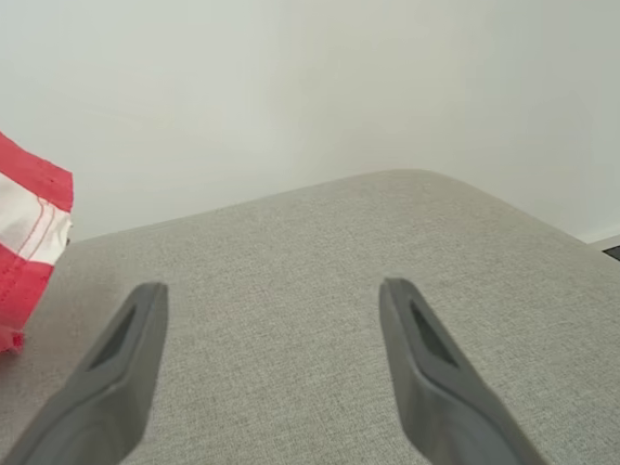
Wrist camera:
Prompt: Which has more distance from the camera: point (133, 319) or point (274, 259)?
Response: point (274, 259)

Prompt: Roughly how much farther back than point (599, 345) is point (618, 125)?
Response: 21 inches

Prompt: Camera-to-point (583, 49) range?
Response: 29 inches

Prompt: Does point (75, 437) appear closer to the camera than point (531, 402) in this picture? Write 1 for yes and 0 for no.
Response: 1

